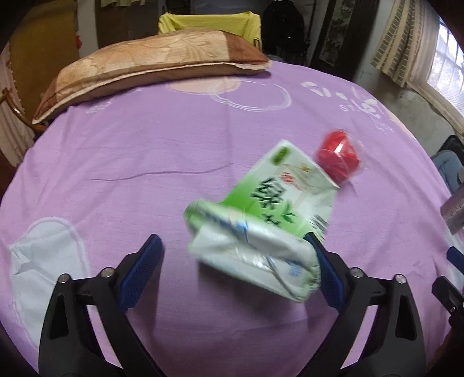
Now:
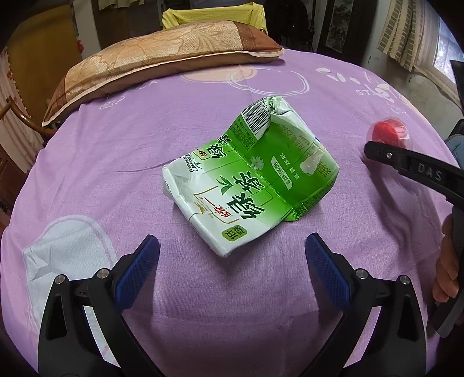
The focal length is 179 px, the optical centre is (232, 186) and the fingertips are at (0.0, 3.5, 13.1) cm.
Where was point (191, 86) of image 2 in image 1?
[173, 97]
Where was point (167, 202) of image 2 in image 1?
[133, 213]
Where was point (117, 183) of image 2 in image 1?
[93, 191]
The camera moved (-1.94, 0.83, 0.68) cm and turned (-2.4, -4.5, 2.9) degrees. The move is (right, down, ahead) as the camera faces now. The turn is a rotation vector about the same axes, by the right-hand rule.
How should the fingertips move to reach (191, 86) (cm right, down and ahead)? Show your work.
Same point in image 1: (173, 97)
Lens distortion: too large to triangulate
Depth: about 25.7 cm
Right of the camera: about -6.8 cm
Down from the camera: about -16.5 cm
From the fingertips = (right, down, depth) - fingertips = (-6.8, -16.5, 25.7) - (0.0, 3.5, 13.1) = (-6.8, -20.0, 12.6) cm
Would closing now pinch that exact spot? no
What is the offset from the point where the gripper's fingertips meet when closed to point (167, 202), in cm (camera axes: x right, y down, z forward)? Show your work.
Same point in image 1: (133, 213)
Lens distortion: too large to triangulate
Depth: about 13.1 cm
Right of the camera: about -5.0 cm
Down from the camera: about 1.2 cm
From the fingertips = (right, down, depth) - fingertips = (-5.0, 1.2, 13.1) - (0.0, 3.5, 13.1) = (-5.0, -2.3, 0.0) cm
Would closing now pinch that exact spot? no
